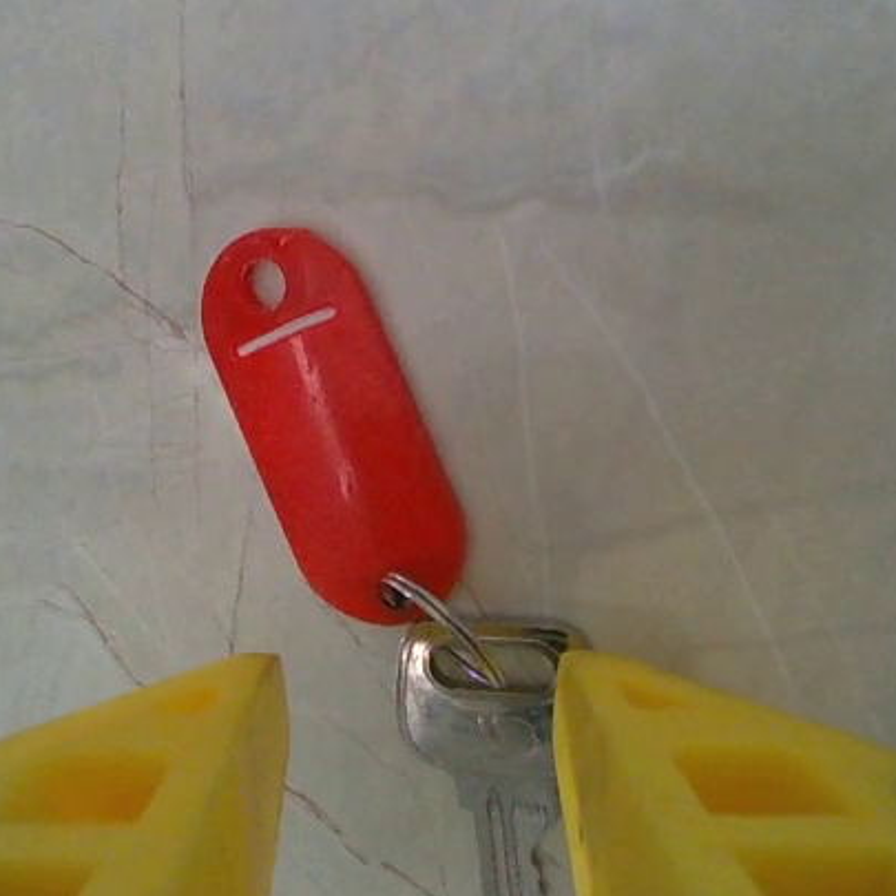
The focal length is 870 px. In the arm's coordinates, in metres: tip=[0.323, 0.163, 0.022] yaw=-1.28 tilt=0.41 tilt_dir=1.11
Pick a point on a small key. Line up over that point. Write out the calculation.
Small key: pixel (492, 735)
Where the gripper would land: (446, 652)
Gap right in the image ≈ 0.006 m
Gap up in the image ≈ -0.011 m
Image right, in the arm's axes = (cos(yaw), sin(yaw)) = (cos(-1.28), sin(-1.28)) = (0.287, -0.958)
Image up, in the arm's axes = (-sin(yaw), cos(yaw)) = (0.958, 0.287)
Move = gap right × image right + gap up × image up = 0.006 × (0.287, -0.958) + (-0.011) × (0.958, 0.287) = (-0.009, -0.009) m
New position = tip + move = (0.323, 0.163) + (-0.009, -0.009) = (0.314, 0.154) m
Distance to move = √((-0.009)² + (-0.009)²) = 0.013 m
Lined up before moving (within 0.02 m)? 0.013 < 0.02, so yes
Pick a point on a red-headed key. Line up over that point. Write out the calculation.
Red-headed key: pixel (359, 490)
Where the gripper would land: (446, 652)
Gap right in the image ≈ -0.009 m
Gap up in the image ≈ 0.019 m
Image right, in the arm's axes = (cos(yaw), sin(yaw)) = (cos(-1.28), sin(-1.28)) = (0.287, -0.958)
Image up, in the arm's axes = (-sin(yaw), cos(yaw)) = (0.958, 0.287)
Move = gap right × image right + gap up × image up = -0.009 × (0.287, -0.958) + 0.019 × (0.958, 0.287) = (0.016, 0.014) m
New position = tip + move = (0.323, 0.163) + (0.016, 0.014) = (0.339, 0.177) m
Distance to move = √(0.016² + 0.014²) = 0.021 m
Lined up before moving (within 0.02 m)? 0.021 ≥ 0.02, so no
